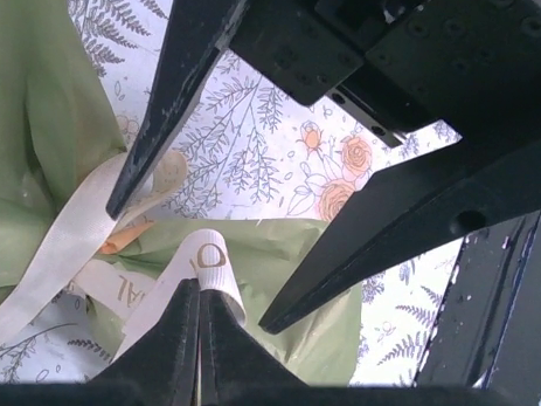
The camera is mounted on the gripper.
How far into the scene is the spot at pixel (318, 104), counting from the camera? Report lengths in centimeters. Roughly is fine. 37 centimeters from the camera.
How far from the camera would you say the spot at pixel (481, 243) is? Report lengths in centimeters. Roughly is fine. I'd say 42 centimeters.
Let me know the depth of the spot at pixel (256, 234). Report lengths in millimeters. 254 millimeters or so.
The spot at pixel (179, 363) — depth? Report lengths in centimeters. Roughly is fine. 8 centimeters.
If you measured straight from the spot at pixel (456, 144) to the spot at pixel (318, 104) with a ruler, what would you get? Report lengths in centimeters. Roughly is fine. Around 22 centimeters.
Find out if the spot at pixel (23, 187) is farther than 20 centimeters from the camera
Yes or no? yes
